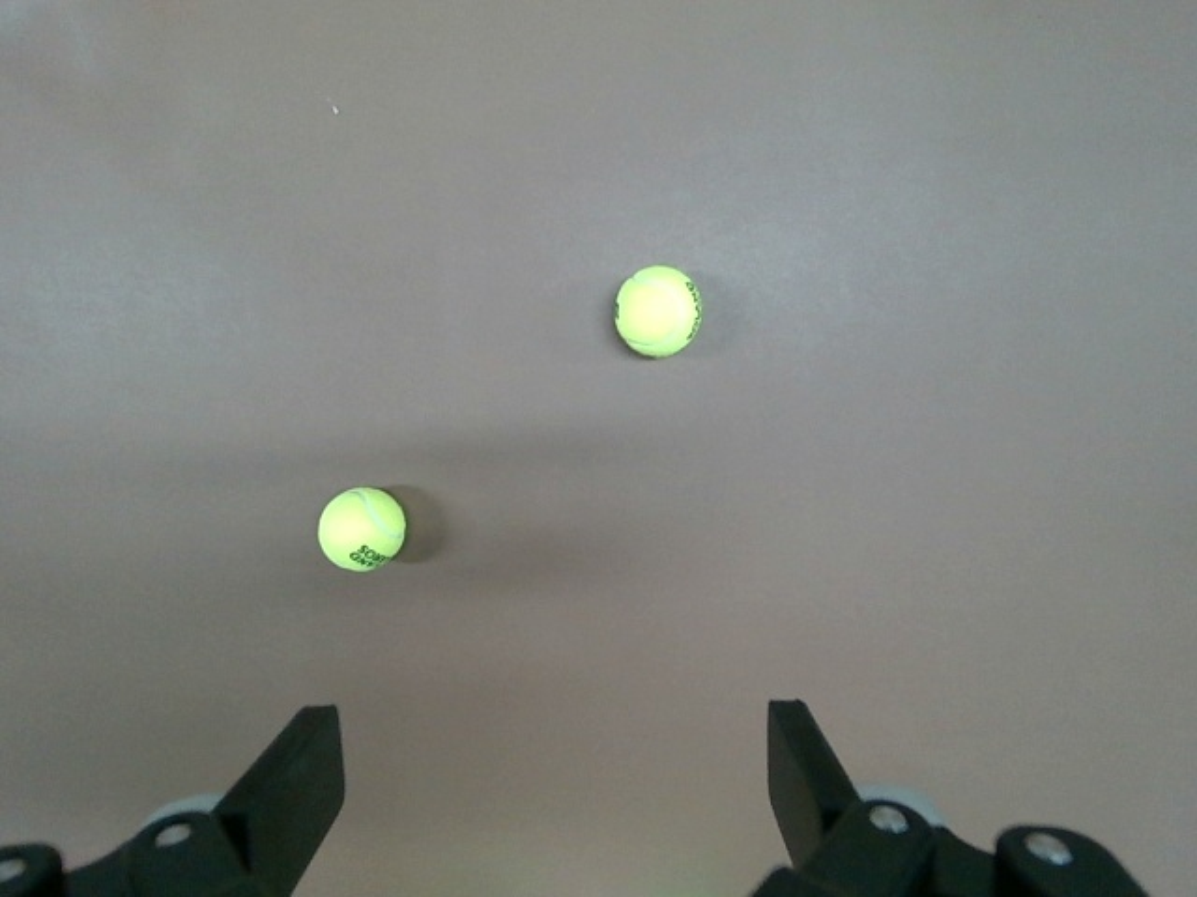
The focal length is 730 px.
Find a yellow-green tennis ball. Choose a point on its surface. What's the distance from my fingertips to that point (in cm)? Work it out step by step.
Where the fingertips would meet: at (555, 714), depth ≈ 16.4 cm
Yellow-green tennis ball: at (363, 522), depth ≈ 56.9 cm
Ahead = object depth - fingertip depth = 56.9 - 16.4 = 40.5 cm
Right of the fingertips ≈ -17.7 cm
Down from the fingertips ≈ -0.4 cm
Total distance = √(ahead² + right² + down²) = √(40.5² + (-17.7)² + (-0.4)²) = 44.2 cm
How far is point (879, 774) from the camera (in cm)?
64.9
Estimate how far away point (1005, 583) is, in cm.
61.6
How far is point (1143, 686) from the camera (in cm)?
62.5
